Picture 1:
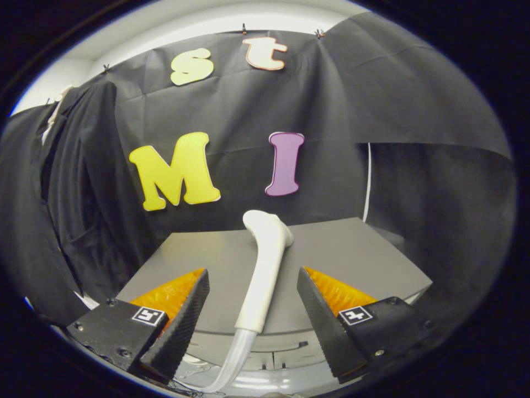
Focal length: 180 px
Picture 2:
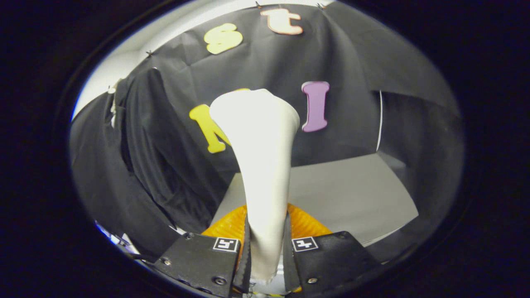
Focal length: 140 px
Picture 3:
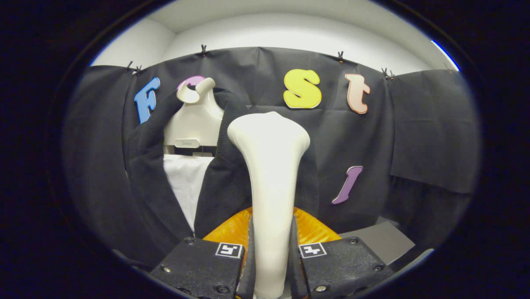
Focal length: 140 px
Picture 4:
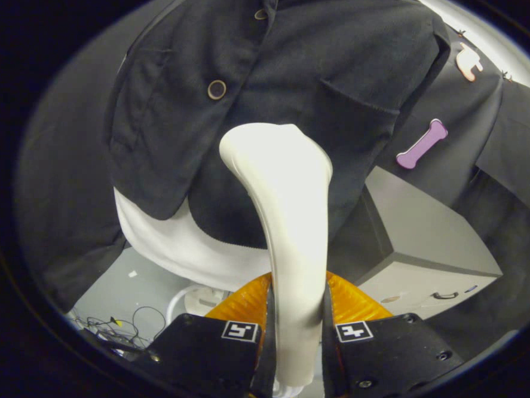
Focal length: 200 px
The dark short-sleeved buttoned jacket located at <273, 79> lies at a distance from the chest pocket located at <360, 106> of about 8.6 cm.
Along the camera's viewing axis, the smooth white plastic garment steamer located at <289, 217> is 11.5 cm out.
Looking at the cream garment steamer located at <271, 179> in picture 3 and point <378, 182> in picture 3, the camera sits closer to the cream garment steamer located at <271, 179> in picture 3.
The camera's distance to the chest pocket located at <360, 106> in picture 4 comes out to 14.9 cm.
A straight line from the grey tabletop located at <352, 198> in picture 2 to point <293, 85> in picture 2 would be 58.2 cm long.
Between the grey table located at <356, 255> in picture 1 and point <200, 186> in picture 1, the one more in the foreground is the grey table located at <356, 255> in picture 1.
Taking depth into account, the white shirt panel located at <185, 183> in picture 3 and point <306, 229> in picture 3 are 19.9 cm apart.
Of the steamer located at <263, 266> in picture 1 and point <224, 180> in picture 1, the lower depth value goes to the steamer located at <263, 266> in picture 1.
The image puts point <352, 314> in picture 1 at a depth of 6.5 cm.
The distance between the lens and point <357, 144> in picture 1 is 68.6 cm.
